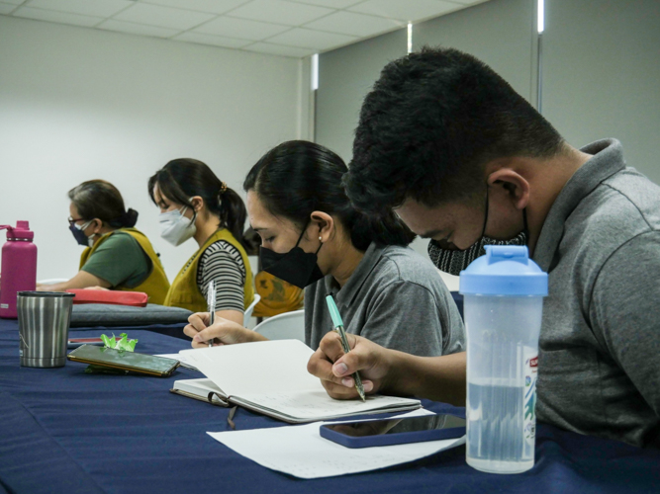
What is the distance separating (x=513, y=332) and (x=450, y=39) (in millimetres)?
4675

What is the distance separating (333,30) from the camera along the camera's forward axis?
17.8 ft

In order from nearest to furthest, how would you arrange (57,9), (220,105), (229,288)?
(229,288), (57,9), (220,105)

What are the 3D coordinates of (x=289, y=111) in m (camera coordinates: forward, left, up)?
(6.47, 0.37, 1.25)

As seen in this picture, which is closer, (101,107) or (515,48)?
(515,48)

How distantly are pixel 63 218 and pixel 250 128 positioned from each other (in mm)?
1777

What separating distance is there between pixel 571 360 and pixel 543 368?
39 millimetres

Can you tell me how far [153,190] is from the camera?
10.1 ft

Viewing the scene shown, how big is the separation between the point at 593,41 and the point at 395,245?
3.11 m

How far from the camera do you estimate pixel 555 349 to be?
2.84 feet

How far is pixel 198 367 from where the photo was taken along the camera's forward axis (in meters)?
1.11

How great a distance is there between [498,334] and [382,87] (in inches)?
14.7

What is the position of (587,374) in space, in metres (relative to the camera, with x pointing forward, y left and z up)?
(0.84, -0.31, -0.15)

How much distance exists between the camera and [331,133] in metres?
6.16

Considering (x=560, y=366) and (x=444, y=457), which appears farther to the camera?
(x=560, y=366)

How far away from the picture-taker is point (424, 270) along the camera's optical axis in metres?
1.47

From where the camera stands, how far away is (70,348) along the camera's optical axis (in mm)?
1544

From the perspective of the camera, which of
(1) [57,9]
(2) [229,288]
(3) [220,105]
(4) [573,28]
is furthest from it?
(3) [220,105]

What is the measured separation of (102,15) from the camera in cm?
517

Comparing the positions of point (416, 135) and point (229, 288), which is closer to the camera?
point (416, 135)

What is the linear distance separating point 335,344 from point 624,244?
0.42 metres

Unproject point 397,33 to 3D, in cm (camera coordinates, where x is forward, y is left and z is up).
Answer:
(542, -52, 164)

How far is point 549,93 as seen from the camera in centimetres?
436
